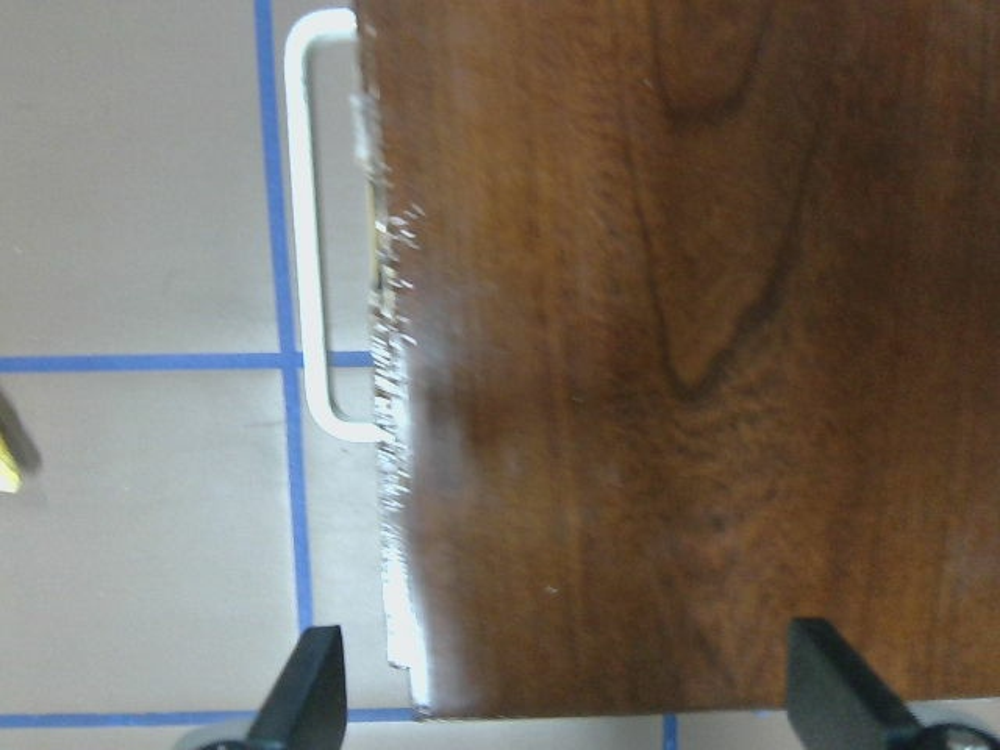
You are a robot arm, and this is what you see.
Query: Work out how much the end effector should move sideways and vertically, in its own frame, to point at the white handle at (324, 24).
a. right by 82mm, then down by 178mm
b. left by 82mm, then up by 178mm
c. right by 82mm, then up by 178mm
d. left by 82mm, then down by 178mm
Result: b. left by 82mm, then up by 178mm
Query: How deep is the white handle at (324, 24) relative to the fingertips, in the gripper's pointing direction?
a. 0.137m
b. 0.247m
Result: a. 0.137m
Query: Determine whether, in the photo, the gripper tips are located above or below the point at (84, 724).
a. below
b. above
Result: b. above
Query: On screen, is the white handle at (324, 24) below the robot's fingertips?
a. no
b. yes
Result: a. no
